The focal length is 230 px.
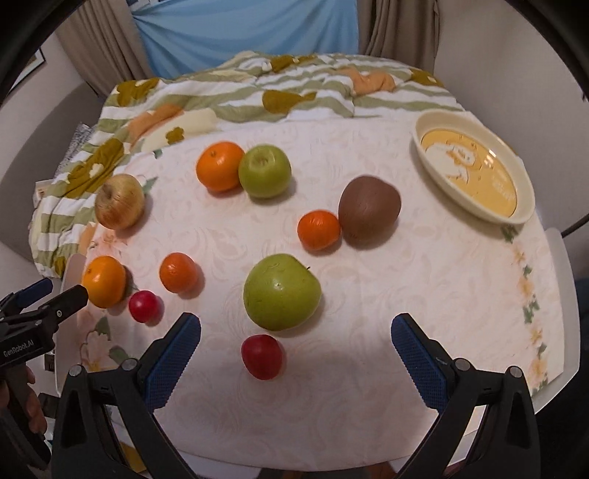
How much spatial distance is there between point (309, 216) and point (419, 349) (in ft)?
0.429

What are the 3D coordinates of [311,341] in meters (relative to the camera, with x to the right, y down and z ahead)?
(0.013, 0.070, 0.168)

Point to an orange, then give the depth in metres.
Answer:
[220, 170], 0.210 metres

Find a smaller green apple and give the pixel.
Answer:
(264, 170)

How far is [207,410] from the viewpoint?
5.84 inches

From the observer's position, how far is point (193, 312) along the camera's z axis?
0.614ft

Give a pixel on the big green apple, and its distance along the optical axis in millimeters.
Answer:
(282, 292), 142 millimeters

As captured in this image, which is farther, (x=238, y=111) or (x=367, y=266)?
(x=238, y=111)

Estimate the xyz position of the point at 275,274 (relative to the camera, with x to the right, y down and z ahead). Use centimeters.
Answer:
(-1.3, 1.4, 14.7)

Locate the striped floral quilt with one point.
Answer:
(294,88)

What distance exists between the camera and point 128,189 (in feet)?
0.672

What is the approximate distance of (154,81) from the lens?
2.039 ft

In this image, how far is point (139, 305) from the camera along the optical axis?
0.171m

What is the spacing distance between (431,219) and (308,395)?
201 millimetres

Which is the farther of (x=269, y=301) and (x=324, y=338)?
(x=324, y=338)

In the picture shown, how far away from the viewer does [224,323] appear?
0.594 ft

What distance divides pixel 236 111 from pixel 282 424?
2.464 ft

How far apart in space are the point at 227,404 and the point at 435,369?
0.162m

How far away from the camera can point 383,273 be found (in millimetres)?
185

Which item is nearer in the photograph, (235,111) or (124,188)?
(124,188)

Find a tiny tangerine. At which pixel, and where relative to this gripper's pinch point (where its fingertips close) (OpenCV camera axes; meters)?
[318, 229], offset (0.017, -0.054, 0.047)

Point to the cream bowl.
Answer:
(523, 217)

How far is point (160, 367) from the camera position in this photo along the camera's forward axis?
0.066 meters
